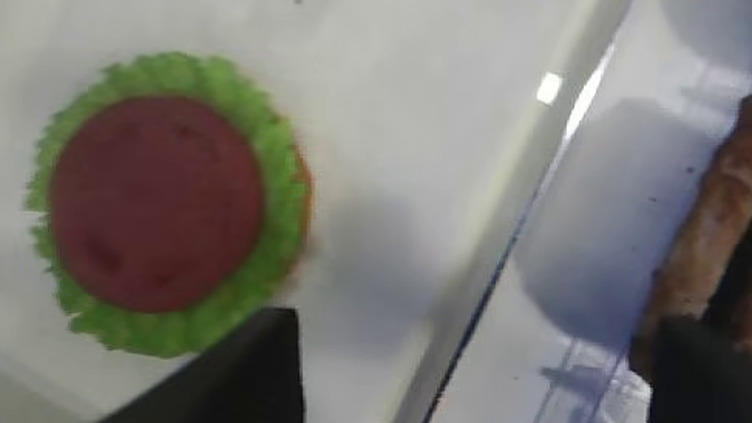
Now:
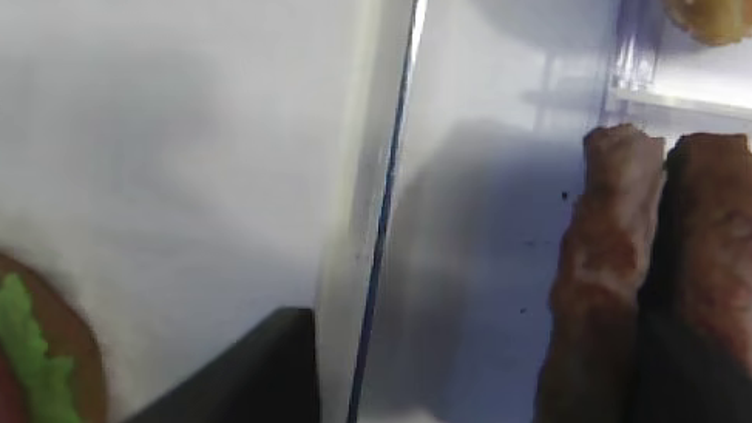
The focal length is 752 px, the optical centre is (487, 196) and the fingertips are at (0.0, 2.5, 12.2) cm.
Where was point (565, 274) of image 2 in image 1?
[717, 165]
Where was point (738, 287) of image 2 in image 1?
out of view
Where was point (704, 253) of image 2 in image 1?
out of view
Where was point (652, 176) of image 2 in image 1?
out of view
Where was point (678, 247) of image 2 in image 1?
out of view
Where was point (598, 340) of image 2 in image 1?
[729, 207]
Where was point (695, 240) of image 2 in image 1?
out of view
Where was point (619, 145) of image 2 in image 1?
out of view
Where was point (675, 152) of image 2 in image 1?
out of view
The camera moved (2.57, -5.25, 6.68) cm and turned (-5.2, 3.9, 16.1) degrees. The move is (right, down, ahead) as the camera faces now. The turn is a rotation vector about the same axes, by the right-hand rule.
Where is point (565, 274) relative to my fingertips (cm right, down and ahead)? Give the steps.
In image 1: (717, 165)
Lens distortion: small
With the camera's turn undone = (717, 165) rotated by (5.2, -3.9, -16.1) degrees = (638, 43)
Parallax in y = 43 − 274 = -231 px
Pixels from centre = 43 − 196 = -153 px
Depth = (focal length × move down − pixels from centre × move ahead) / parallax = (752 × (-5.25) − (-153) × 6.68) / (-231) = (-3948 − (-1022.04)) / (-231) = -2925.96 / (-231) = 12.7 cm
Right of the camera = (x − centre x) × depth / focal length = (565 − 487) × 12.7 / 752 = 1.3 cm
Down from the camera = (y − centre y) × depth / focal length = (274 − 196) × 12.7 / 752 = 1.3 cm
Offset = (right, down, depth) − fingertips = (1.3, 1.3, 12.7) − (0.0, 2.5, 12.2) = (1.3, -1.2, 0.5) cm
If I closed now, would that point be between the fingertips? maybe
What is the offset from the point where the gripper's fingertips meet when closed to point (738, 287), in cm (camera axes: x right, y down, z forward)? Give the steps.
In image 1: out of view, so can't triangulate
Estimated depth ≈ 12.7 cm
Right of the camera = (x − centre x) × depth / focal length = (738 − 487) × 12.7 / 752 = 4.2 cm
Down from the camera = (y − centre y) × depth / focal length = (287 − 196) × 12.7 / 752 = 1.5 cm
Offset = (right, down, depth) − fingertips = (4.2, 1.5, 12.7) − (0.0, 2.5, 12.2) = (4.2, -1.0, 0.5) cm
If I closed now, would that point be between the fingertips? maybe
